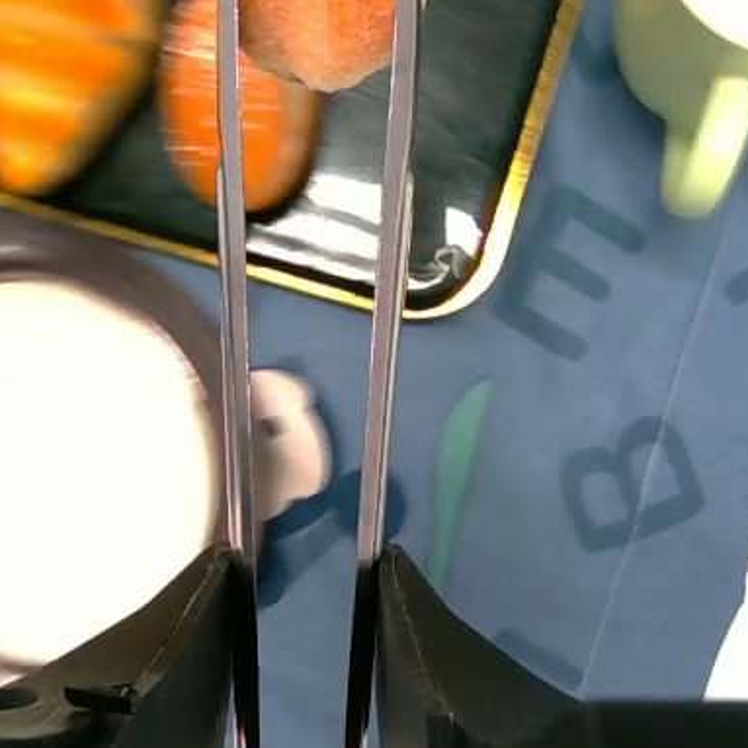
Suppose you drive the end effector forward by 10cm. Would you still come up short of the black tray at pixel 498,112? Reply YES or NO.
=> YES.
Give a pixel on a green mug, and its distance along the optical axis in cm.
=> 731,43, 20.1cm
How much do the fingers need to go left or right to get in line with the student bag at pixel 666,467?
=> I can't see the student bag here.
